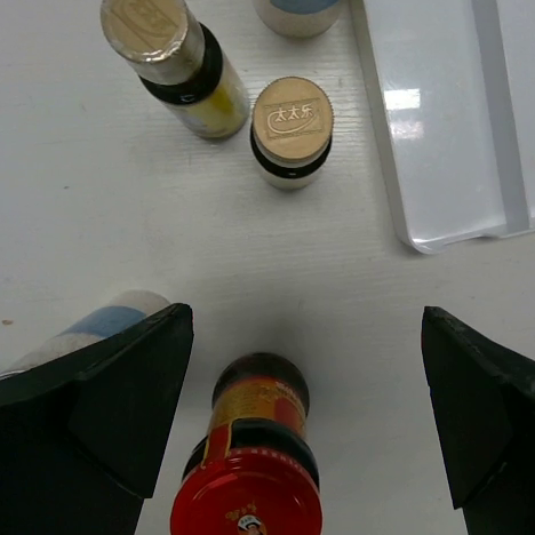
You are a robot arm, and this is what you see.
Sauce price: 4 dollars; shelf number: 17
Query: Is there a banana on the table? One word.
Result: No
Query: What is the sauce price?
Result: 4 dollars
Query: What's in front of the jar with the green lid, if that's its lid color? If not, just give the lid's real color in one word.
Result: Red
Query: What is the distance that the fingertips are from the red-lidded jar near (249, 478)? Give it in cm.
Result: 8.6 cm
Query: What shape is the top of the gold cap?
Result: Round, like a disc
